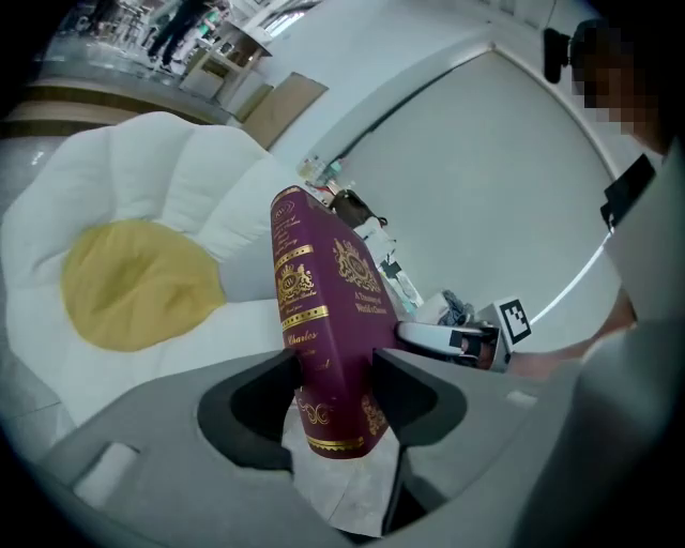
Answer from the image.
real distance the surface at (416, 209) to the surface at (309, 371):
42.6 inches
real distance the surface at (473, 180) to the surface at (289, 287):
47.7 inches
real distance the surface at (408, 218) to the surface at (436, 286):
18.3 inches
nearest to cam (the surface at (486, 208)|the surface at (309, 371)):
the surface at (309, 371)
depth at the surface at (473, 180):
29.8 inches
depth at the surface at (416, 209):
36.9 inches
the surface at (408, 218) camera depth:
38.1 inches
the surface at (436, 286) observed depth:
36.6 inches
